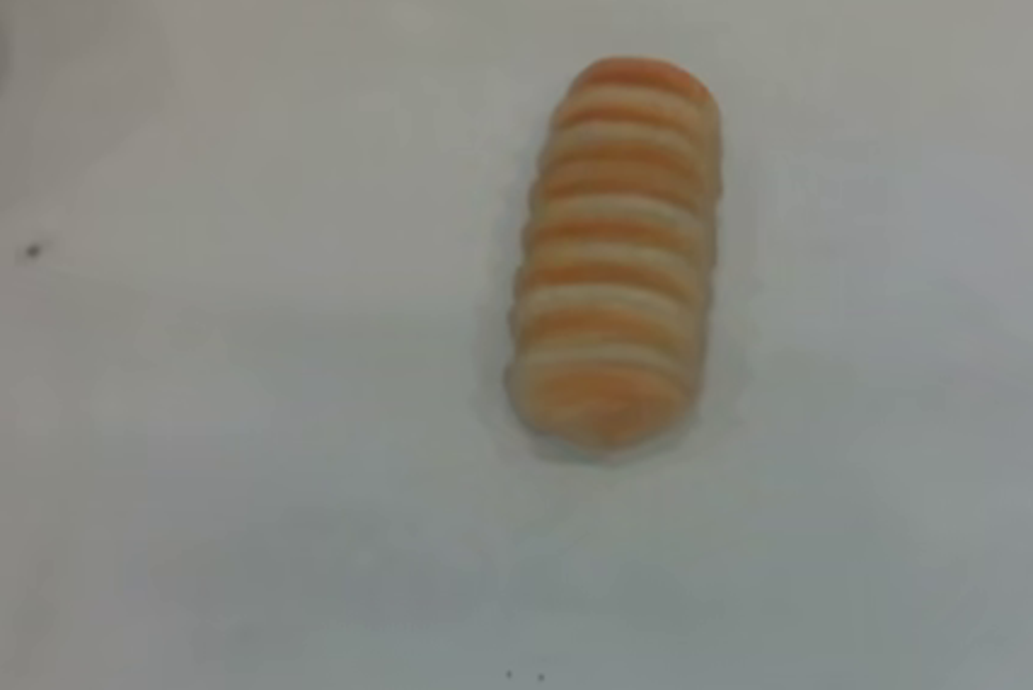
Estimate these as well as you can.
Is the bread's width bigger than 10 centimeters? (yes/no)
No.
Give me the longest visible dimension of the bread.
13.8 centimeters.
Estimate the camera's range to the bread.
46.3 centimeters.
